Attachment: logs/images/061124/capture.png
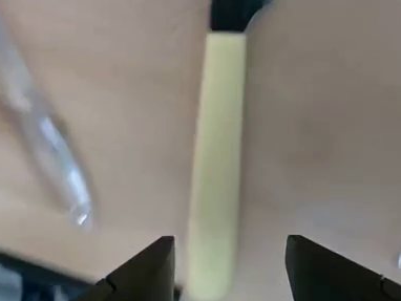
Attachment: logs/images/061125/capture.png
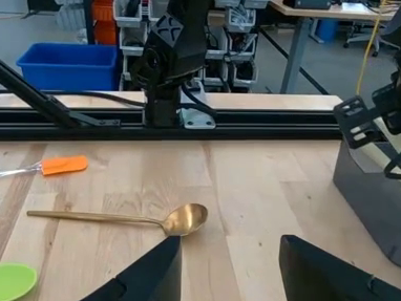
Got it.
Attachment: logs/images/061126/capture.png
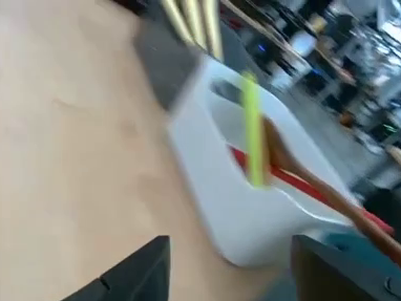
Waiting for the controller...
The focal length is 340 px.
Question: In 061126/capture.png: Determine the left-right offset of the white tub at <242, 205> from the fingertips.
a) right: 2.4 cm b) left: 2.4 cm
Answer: a)

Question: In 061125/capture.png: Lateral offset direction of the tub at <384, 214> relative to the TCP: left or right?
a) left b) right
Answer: b)

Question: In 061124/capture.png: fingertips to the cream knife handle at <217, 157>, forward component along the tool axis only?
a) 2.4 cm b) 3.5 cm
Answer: a)

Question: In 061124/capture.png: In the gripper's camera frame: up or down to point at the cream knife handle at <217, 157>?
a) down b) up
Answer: b)

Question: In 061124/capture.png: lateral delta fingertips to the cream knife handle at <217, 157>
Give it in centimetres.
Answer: left: 0.4 cm

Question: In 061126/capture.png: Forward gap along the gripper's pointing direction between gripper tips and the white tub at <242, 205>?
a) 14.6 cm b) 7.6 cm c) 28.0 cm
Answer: a)

